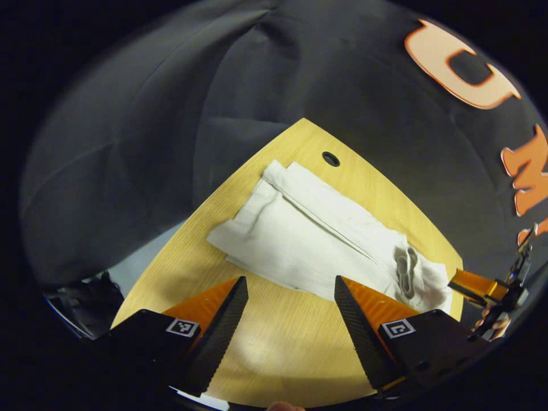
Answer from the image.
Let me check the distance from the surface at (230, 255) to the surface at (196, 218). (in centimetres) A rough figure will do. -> approximately 8 centimetres
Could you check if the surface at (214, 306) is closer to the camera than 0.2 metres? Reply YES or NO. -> YES
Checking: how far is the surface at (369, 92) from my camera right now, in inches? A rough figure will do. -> approximately 15 inches
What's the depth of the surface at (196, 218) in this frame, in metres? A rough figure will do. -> approximately 0.26 metres
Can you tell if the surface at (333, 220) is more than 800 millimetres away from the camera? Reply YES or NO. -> NO
